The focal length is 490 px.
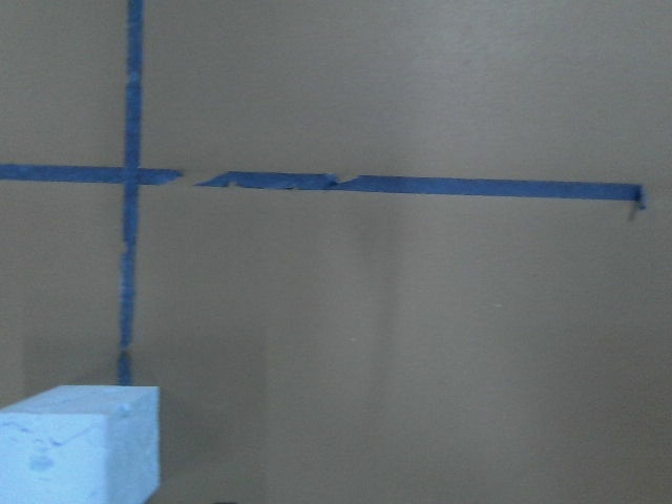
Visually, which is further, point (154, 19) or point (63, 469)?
point (154, 19)

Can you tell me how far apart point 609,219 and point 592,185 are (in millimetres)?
23

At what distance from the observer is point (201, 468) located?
0.29 m

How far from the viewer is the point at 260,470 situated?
11.55 inches

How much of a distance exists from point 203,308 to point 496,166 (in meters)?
0.20

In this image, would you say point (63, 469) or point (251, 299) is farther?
point (251, 299)

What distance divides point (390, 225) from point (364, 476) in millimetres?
152

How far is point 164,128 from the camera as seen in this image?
300mm

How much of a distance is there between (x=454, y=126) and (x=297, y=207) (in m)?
0.11

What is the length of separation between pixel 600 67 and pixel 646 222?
0.319 feet

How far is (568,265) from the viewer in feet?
0.95

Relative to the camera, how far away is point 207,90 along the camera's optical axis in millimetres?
300

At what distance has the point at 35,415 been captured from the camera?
23.6 centimetres

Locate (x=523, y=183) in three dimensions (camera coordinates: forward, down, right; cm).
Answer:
(29.3, -4.1, 11.2)

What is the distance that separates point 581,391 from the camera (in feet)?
0.95

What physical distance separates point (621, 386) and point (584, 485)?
63 mm

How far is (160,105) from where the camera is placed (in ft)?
0.99

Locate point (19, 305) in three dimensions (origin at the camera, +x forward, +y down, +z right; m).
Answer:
(0.300, 0.034, -0.197)

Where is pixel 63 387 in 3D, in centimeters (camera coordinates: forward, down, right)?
(28.8, 8.2, -16.3)

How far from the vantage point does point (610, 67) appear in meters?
0.29

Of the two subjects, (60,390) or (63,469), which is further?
(60,390)
